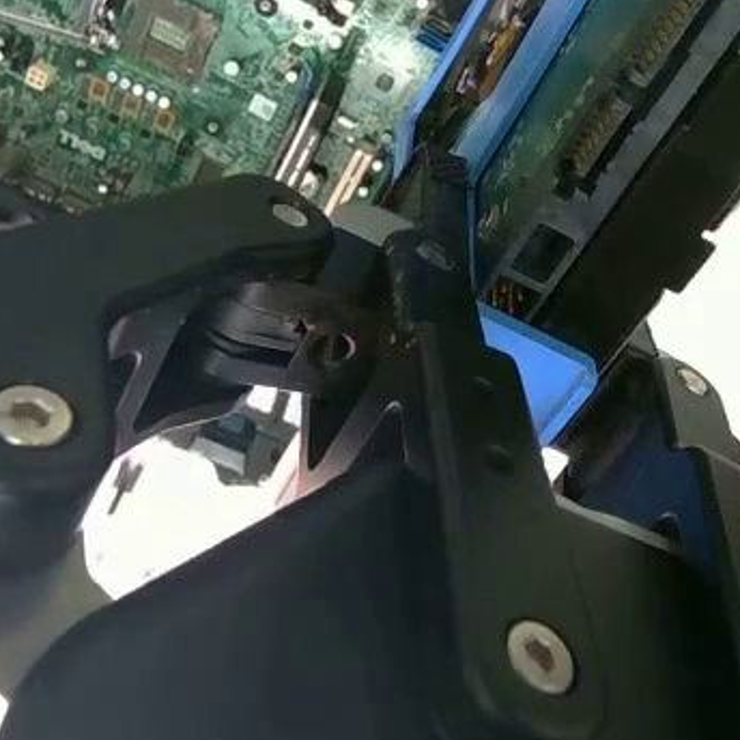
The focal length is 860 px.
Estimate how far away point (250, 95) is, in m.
0.46
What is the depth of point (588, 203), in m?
0.12
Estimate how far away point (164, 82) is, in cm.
45.4
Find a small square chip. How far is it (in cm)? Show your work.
Position in the image: (173, 33)
Edges: (132, 14), (207, 52)
Size in the image = sqrt((207 - 132)**2 + (52 - 14)**2) = 84 px
Physical size ~ 4.1 cm
Depth = focal length * physical size / size in the image = 860 * 4.1 / 84 = 42.0 cm
